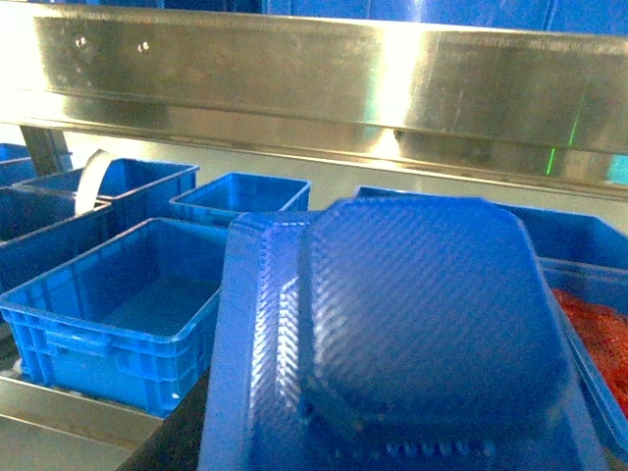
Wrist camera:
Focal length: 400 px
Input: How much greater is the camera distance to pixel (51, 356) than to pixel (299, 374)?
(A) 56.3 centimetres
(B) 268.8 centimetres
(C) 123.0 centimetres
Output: (A) 56.3 centimetres
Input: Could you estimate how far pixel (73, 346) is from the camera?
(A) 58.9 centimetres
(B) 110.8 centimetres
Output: (A) 58.9 centimetres
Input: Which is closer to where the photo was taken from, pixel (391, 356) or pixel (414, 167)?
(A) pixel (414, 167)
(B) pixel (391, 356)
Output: (B) pixel (391, 356)
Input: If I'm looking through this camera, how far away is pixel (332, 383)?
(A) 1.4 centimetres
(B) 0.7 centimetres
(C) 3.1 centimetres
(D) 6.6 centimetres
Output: (D) 6.6 centimetres
